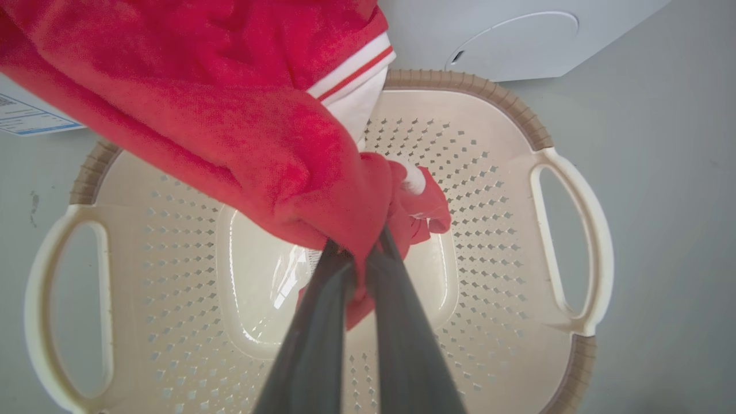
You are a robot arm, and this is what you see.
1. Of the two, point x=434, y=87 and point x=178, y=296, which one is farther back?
point x=178, y=296
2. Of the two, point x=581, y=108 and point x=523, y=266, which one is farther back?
point x=581, y=108
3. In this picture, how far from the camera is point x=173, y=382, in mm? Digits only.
193
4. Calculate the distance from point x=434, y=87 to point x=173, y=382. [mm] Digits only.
270
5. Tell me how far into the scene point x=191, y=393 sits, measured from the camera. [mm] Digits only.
200
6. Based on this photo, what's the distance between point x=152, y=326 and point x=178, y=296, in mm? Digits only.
35
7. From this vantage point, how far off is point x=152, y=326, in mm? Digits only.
194
